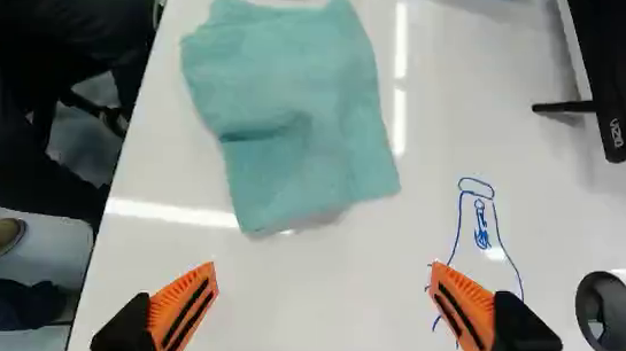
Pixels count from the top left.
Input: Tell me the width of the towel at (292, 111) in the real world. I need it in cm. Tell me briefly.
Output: The width across the towel at (292, 111) works out to 18.2 centimetres.
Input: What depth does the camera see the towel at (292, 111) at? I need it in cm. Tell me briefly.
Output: The z-distance from the camera to the towel at (292, 111) is 24.1 centimetres.
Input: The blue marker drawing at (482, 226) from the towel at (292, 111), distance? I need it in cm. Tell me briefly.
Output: The blue marker drawing at (482, 226) and the towel at (292, 111) are 22.7 centimetres apart.
